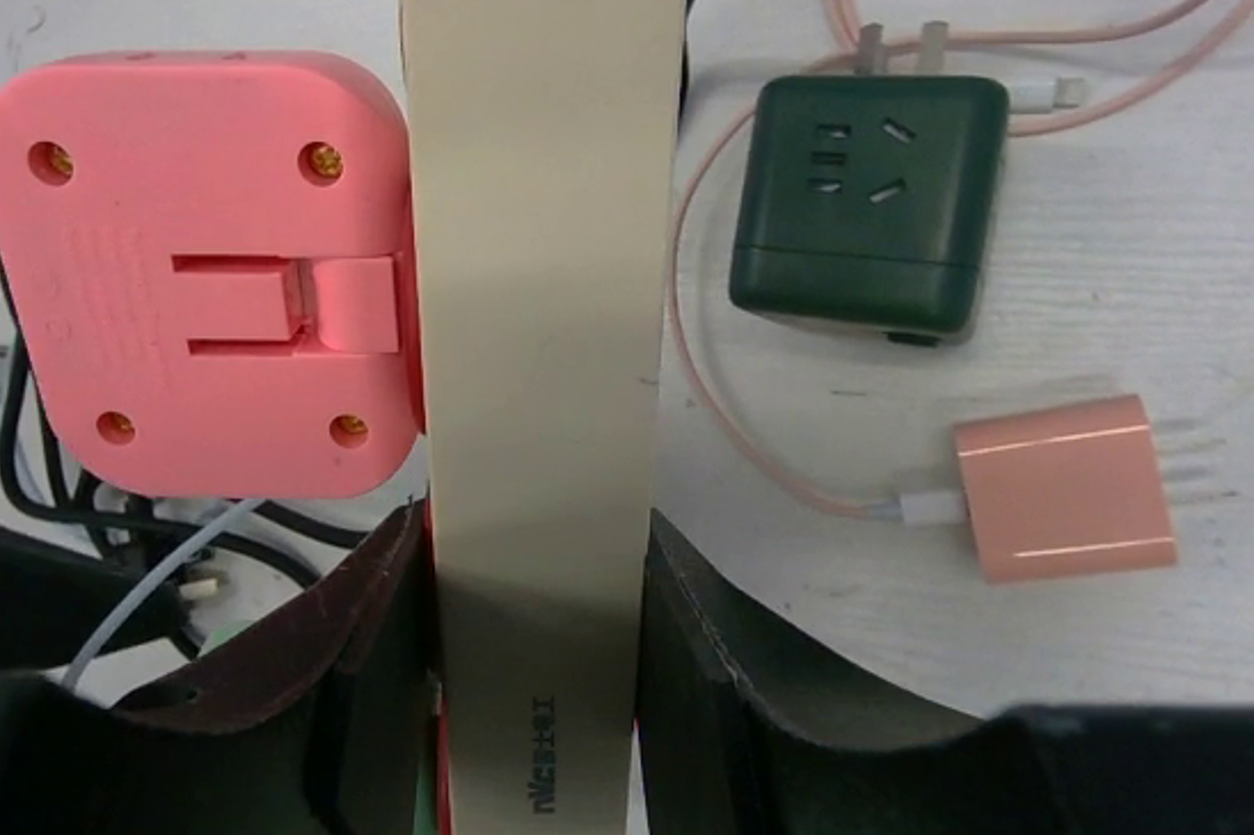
<question>Sweeping across the image from its right edge, which of the dark green adapter cube at column 875, row 168 or the pink adapter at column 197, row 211 would the gripper draw level with first?</question>
<answer>the dark green adapter cube</answer>
<question>Should a centred tool travel towards or away from the left side of the frame to grab the pink adapter?</question>
<answer>towards</answer>
<question>Would the pink adapter need a longer hook than the dark green adapter cube at column 875, row 168 to pull it in to the camera?</question>
<answer>no</answer>
<question>Advising a photographer using on-camera flash on two matching objects: which risks being overexposed, the pink adapter or the dark green adapter cube at column 875, row 168?</question>
<answer>the pink adapter</answer>
